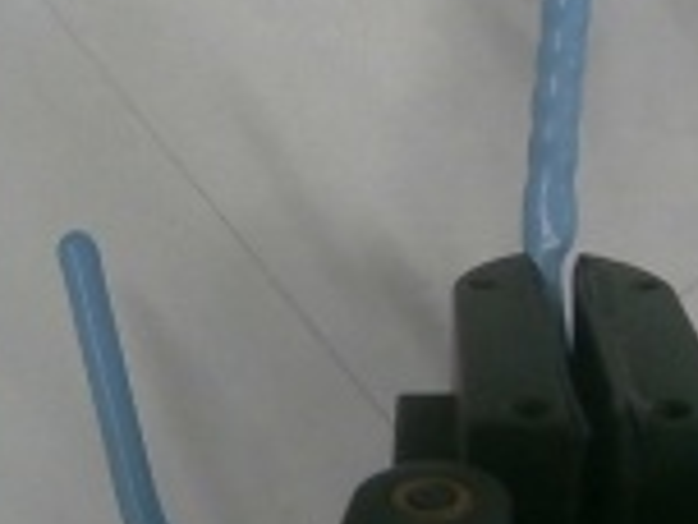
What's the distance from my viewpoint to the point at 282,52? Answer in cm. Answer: 15.4
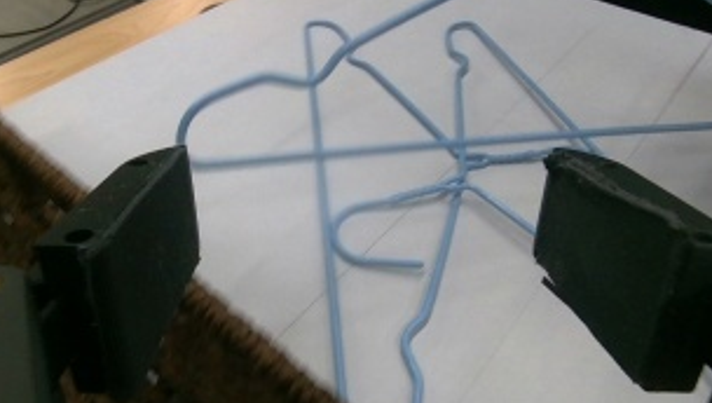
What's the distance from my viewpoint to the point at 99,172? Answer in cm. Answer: 34.0
